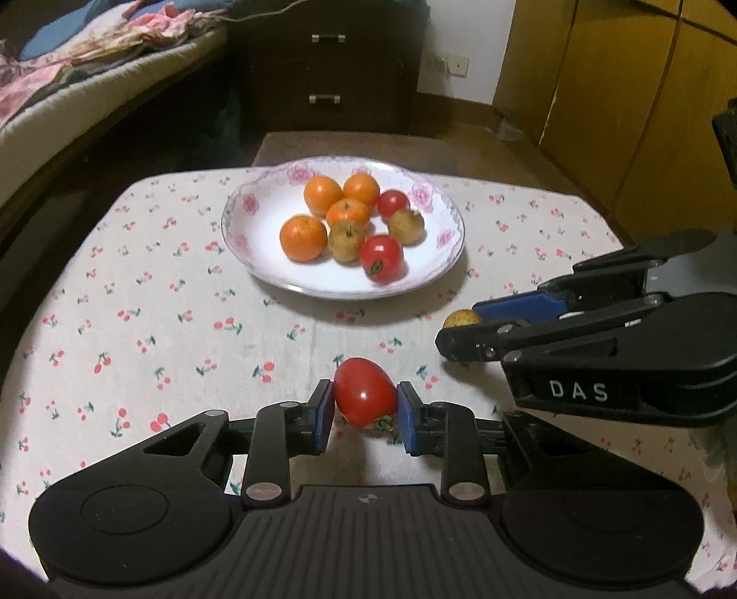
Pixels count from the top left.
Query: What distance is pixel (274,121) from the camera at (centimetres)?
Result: 91.6 centimetres
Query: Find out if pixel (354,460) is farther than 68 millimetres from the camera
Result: Yes
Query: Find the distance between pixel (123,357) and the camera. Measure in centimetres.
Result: 18.0 centimetres
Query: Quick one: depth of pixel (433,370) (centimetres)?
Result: 20.5 centimetres
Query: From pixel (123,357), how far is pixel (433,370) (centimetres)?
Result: 19.9 centimetres
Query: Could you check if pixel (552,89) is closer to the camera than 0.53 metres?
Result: No
